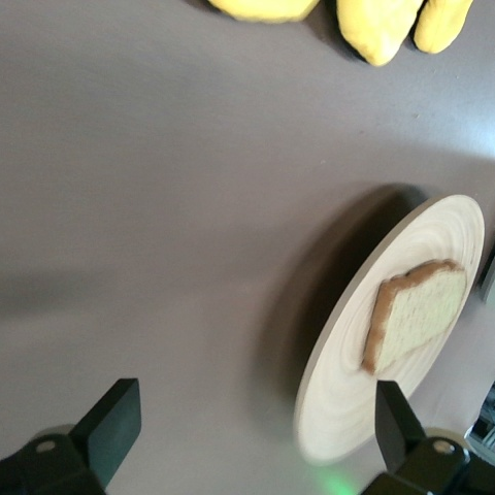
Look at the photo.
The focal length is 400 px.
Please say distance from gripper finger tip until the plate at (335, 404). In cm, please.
About 24.2cm
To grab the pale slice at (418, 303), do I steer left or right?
Right
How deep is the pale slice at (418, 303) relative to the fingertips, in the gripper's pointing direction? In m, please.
About 0.232m
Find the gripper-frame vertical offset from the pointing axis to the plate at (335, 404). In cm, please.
Down: 10.3cm
